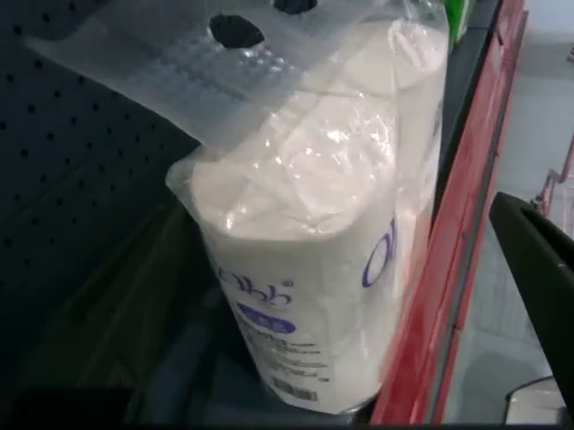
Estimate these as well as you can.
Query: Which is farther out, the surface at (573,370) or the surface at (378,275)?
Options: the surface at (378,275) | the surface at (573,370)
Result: the surface at (378,275)
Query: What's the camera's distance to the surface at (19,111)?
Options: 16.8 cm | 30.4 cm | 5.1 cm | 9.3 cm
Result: 30.4 cm
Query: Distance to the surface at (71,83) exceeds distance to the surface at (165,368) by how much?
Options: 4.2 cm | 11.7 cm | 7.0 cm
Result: 7.0 cm
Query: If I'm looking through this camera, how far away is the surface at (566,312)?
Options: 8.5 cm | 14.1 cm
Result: 8.5 cm
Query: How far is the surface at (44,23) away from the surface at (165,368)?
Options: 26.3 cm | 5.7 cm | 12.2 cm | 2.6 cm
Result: 26.3 cm
